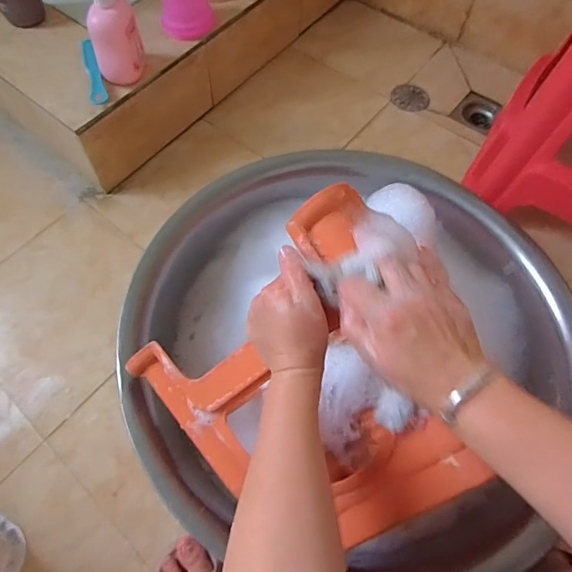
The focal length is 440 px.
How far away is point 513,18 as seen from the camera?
3.047ft

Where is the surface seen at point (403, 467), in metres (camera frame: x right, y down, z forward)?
(0.092, 0.144, 0.379)

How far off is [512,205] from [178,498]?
26.46 inches

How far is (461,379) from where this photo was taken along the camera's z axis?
313 millimetres

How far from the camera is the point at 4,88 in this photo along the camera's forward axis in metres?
0.730

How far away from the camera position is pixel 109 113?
697mm

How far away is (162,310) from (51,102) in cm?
42.0

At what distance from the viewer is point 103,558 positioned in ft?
1.878

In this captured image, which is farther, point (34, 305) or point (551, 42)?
point (551, 42)

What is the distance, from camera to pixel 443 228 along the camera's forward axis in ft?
2.290

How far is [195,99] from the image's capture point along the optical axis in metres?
0.856

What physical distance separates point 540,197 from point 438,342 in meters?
0.528

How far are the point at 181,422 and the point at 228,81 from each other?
0.735 metres

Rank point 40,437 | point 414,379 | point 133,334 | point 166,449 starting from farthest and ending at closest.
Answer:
point 40,437 → point 133,334 → point 166,449 → point 414,379

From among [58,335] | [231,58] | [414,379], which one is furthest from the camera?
[231,58]

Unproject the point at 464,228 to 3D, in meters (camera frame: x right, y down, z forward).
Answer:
(0.260, -0.087, 0.675)

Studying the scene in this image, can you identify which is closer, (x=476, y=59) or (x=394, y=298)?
(x=394, y=298)

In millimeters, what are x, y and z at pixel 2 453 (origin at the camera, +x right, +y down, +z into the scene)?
(-399, 234, 611)

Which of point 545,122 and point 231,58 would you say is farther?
point 231,58

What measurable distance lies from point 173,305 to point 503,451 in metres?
0.443

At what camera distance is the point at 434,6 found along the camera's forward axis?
1005mm

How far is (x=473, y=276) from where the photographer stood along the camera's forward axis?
0.679 meters

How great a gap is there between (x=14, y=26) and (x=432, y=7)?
900 millimetres
